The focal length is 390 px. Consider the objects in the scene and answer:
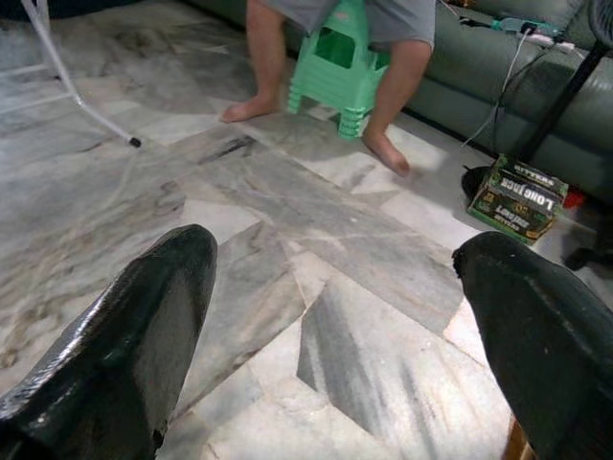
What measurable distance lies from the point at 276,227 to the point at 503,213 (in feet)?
2.22

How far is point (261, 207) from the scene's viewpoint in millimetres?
1128

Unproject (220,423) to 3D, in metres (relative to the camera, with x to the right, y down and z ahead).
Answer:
(-0.160, 0.373, 0.727)

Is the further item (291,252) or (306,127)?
(306,127)

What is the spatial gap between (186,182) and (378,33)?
717mm

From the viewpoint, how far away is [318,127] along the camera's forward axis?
1456 mm

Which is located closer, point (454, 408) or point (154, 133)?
point (454, 408)

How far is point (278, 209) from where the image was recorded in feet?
3.71

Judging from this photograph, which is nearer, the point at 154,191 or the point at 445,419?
the point at 445,419

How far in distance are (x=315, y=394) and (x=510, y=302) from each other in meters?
0.78

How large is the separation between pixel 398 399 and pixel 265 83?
1068 millimetres

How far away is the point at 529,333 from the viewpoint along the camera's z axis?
0.233 feet

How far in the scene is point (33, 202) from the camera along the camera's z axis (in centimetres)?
102.4

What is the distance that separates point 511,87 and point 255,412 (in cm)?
122.8

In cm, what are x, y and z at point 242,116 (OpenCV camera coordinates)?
(-22.9, -39.2, 140.7)

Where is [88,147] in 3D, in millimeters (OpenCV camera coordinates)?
(-677, -241, 1206)

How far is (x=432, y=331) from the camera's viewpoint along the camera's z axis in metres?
0.92

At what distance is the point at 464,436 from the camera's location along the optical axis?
76.7 cm

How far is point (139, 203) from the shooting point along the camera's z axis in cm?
107.5

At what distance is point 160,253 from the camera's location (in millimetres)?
80

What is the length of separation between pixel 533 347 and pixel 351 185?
3.924 ft
